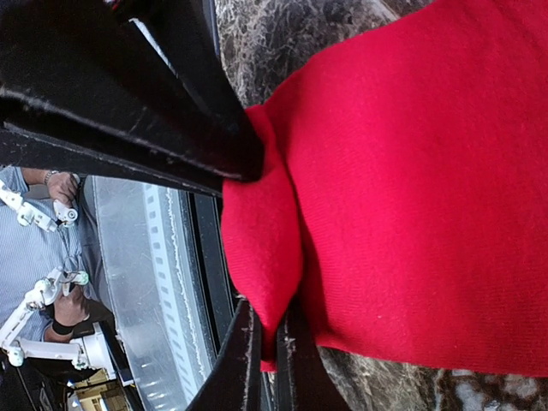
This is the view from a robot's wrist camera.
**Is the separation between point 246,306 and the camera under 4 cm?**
No

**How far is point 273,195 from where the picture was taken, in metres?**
About 0.080 m

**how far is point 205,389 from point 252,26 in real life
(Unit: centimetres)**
About 11.6 cm

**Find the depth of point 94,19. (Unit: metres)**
About 0.035 m

